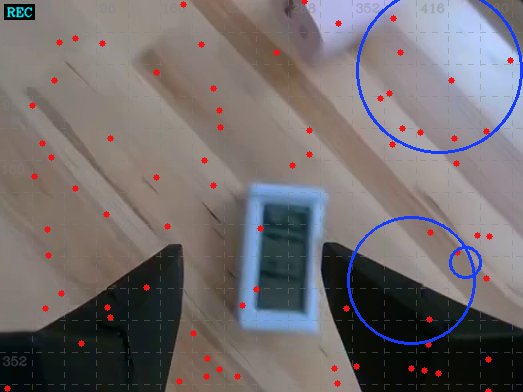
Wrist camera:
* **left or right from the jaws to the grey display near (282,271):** Right.
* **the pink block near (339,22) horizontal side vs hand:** Right.
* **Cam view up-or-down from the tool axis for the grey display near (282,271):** Down.
